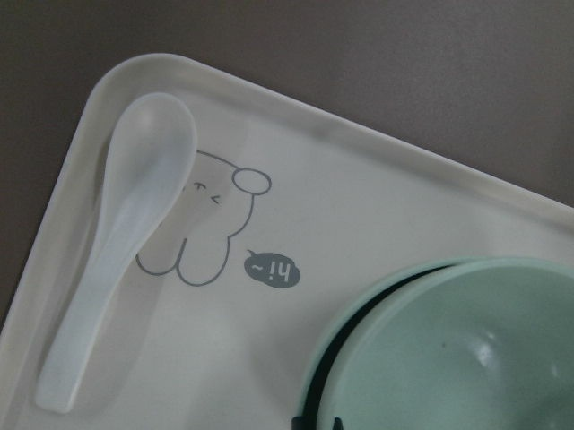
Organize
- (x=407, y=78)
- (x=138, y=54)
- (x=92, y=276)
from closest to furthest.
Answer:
1. (x=92, y=276)
2. (x=138, y=54)
3. (x=407, y=78)

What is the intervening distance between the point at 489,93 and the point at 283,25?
116mm

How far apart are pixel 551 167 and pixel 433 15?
0.106 meters

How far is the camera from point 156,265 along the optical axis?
197 mm

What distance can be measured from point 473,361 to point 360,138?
117 millimetres

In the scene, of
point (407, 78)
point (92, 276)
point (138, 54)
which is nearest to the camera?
point (92, 276)

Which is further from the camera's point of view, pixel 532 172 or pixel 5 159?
pixel 532 172

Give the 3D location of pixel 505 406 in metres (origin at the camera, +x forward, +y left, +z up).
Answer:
(0.190, -0.100, -0.087)

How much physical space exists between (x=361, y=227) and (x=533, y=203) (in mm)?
95

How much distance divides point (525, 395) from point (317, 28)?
0.659ft

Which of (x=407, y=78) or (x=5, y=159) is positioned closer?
(x=5, y=159)

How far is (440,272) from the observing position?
17.8 centimetres

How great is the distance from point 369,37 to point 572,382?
0.188 metres

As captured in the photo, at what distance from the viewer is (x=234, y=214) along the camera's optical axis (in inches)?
7.98

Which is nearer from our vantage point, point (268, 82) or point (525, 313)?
point (525, 313)

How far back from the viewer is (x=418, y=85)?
0.220 meters

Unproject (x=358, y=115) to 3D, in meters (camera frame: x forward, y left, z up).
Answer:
(0.215, -0.036, 0.053)

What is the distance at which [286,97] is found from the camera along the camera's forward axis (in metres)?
0.204

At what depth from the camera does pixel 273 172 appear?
206 mm

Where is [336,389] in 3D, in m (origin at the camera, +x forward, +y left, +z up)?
(0.166, -0.020, -0.068)

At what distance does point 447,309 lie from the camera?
0.181 meters

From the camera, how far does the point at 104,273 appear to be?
0.178 meters

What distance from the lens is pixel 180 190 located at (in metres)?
0.186
